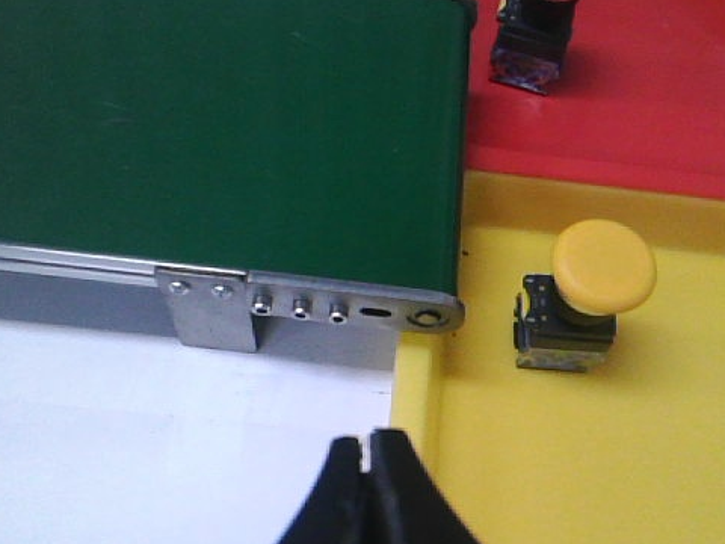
Do you know how wide the yellow button located at (603, 265) is? Use millimetres.
36 mm or so.
Who's farther from the camera here, the red tray located at (704, 86) or the yellow tray located at (660, 491)?
My answer is the red tray.
Need depth of the yellow button located at (603, 265) from the camera. Use millimetres.
It's 268 mm away.
